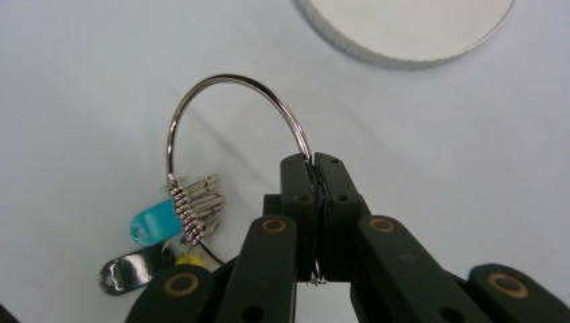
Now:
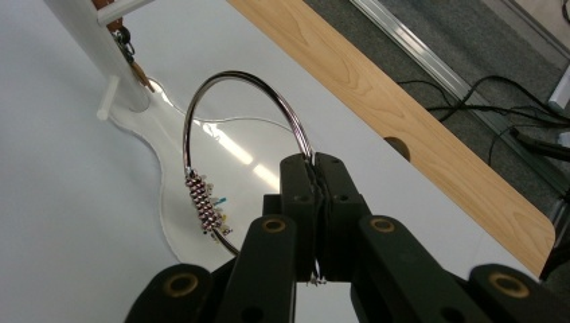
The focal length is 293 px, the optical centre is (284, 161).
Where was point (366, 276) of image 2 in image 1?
on the gripper
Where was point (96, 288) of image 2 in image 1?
[196, 34]
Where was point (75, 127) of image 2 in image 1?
out of view
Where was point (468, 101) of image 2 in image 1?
out of view
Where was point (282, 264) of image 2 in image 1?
on the gripper
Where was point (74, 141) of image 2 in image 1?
out of view
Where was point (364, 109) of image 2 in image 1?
out of view
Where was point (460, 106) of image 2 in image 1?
out of view
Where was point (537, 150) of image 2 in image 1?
out of view
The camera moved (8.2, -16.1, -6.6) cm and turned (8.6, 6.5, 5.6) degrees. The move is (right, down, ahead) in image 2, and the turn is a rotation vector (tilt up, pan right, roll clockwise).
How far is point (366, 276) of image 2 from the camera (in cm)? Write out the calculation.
Same point in image 1: it moves with the camera, so can't triangulate
Depth: about 7.0 cm
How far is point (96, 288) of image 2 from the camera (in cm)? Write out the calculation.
Same point in image 1: (196, 34)
Lens distortion: small
Corrected for the turn = (196, 34) rotated by (-8.6, -6.5, -5.6) degrees = (154, 90)
Disparity in y = 90 - 288 = -198 px
Pixels from centre = 90 - 161 = -71 px
Depth = (focal length * move down - pixels from centre * move ahead) / disparity = (293 * (-16.1) - (-71) * (-6.6)) / (-198) = (-4717.3 - 468.6) / (-198) = -5185.9 / (-198) = 26.2 cm
